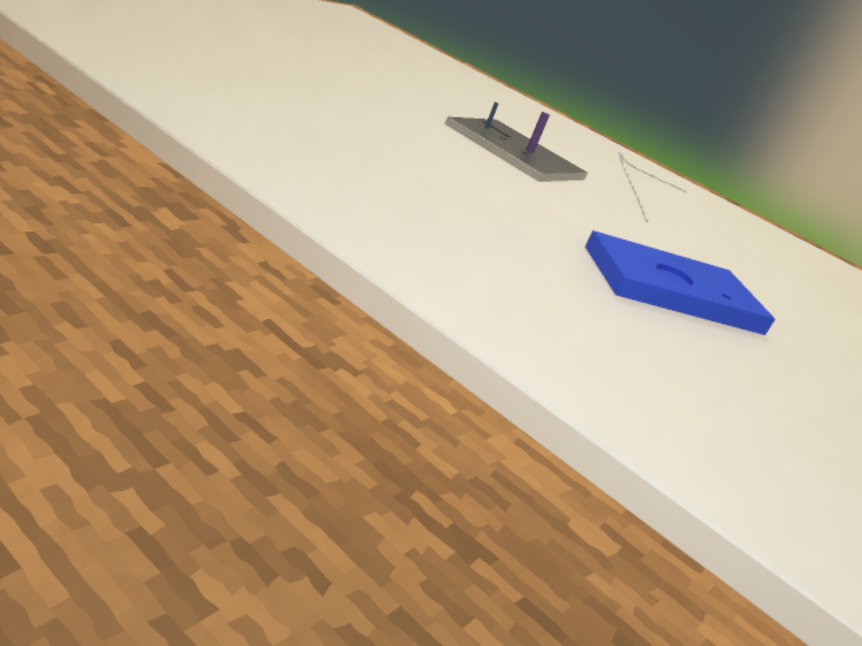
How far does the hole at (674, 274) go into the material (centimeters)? 0.6
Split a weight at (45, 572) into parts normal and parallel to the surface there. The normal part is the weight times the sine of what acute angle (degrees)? 90
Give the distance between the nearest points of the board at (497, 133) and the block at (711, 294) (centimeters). 18.4
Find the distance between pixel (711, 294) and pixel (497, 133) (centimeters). 42.6
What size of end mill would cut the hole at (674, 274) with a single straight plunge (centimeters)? 4.1
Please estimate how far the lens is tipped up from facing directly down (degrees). 62
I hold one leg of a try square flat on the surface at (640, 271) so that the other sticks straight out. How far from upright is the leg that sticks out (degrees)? 0
